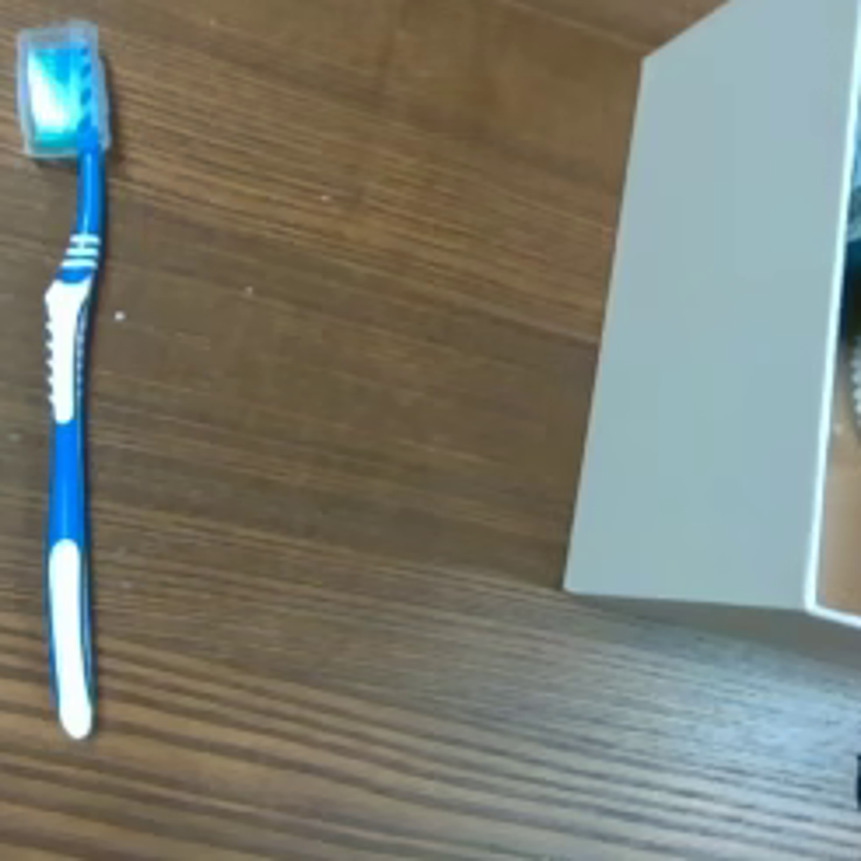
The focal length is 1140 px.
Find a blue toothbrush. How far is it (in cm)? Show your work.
Pixel: (61, 54)
Opposite edges: (63, 26), (63, 729)
Size in pixels = 729 − 26 = 703 px
Real size ≈ 18.5 cm
Distance = focal length × real size / size in pixels = 1140 × 18.5 / 703 = 30.0 cm
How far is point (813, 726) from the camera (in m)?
0.360
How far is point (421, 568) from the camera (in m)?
0.328
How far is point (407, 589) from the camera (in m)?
0.325
